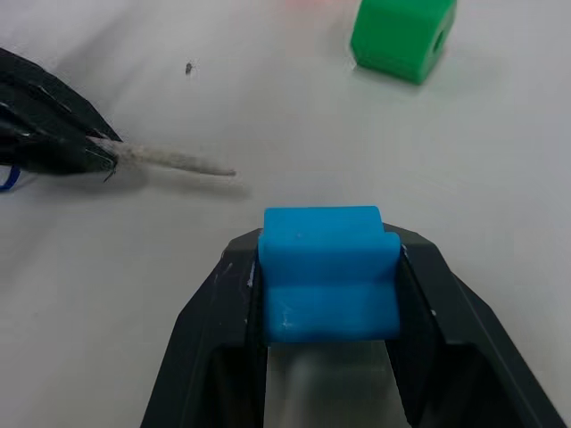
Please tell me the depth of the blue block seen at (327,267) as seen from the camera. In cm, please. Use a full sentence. The blue block seen at (327,267) appears at a camera distance of 7.3 cm.
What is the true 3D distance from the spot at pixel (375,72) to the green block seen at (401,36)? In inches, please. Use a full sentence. The 3D distance between the spot at pixel (375,72) and the green block seen at (401,36) comes to 1.1 in.
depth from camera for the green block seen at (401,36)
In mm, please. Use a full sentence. The green block seen at (401,36) appears at a camera distance of 128 mm.
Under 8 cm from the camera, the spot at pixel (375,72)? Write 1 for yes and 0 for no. 0
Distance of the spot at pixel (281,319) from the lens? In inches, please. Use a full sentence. The estimated depth of the spot at pixel (281,319) from the camera is 2.9 in.
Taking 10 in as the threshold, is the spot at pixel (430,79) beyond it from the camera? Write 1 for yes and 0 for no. 0
